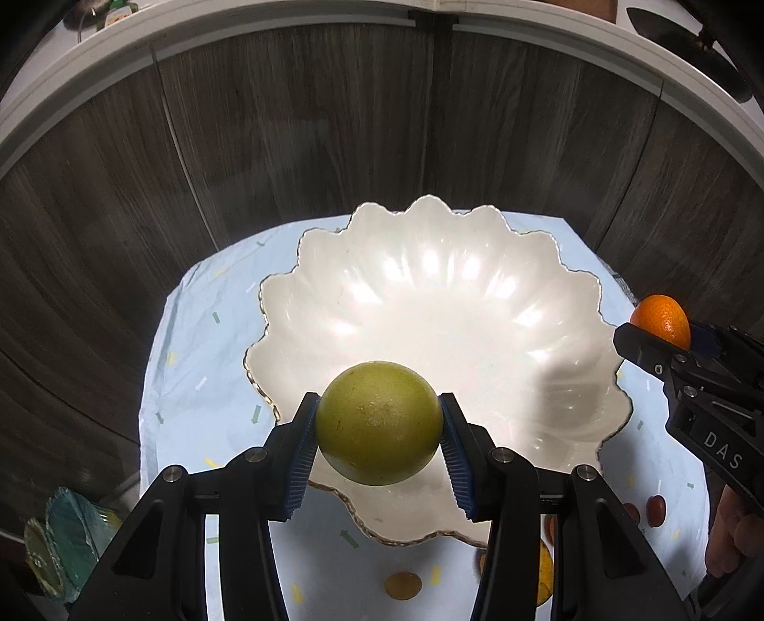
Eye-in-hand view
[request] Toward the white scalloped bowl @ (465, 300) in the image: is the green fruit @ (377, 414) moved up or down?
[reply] Up
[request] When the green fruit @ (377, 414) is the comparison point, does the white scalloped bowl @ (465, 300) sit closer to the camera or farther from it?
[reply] Farther
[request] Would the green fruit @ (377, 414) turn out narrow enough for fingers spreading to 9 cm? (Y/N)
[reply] Y
